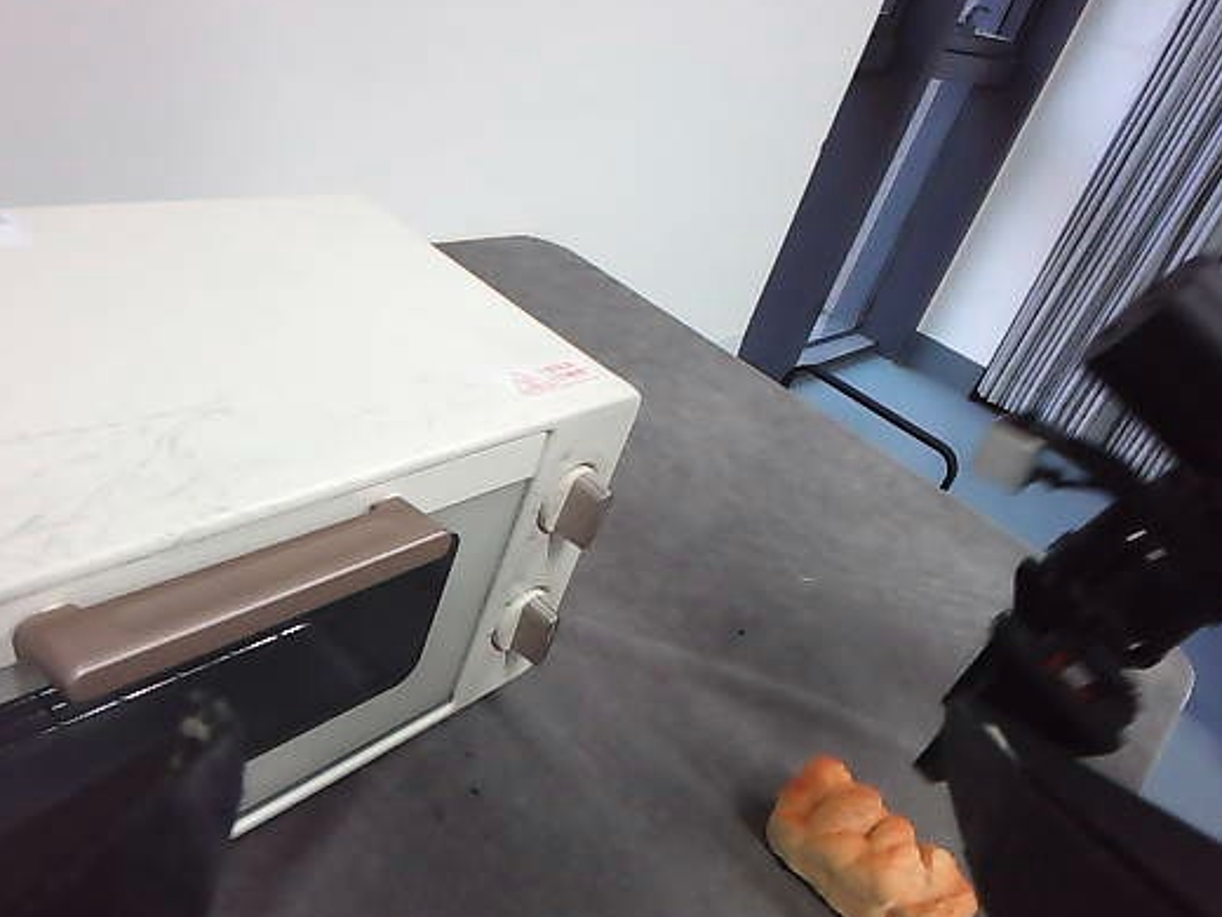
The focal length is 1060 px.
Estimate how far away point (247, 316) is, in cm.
41.9
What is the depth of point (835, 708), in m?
0.675
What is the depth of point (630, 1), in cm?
111.9
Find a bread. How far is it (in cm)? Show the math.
Position in the image: (873, 857)
Edge pixels: (830, 907), (908, 819)
Apparent size = √((908 - 830)² + (907 - 819)²) = 118 px
Physical size ≈ 5.9 cm
Depth = focal length × physical size / apparent size = 1060 × 5.9 / 118 = 53.0 cm
